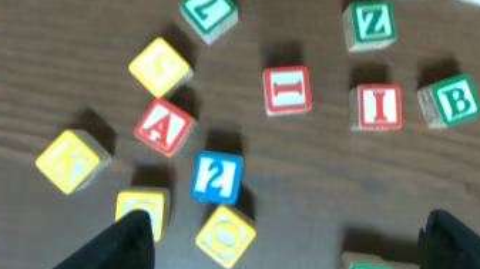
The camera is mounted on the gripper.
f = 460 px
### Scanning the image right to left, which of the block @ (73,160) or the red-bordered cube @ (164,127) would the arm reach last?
the block

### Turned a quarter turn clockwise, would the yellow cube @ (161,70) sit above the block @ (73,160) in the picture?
no

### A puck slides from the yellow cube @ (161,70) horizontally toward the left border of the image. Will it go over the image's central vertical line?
no

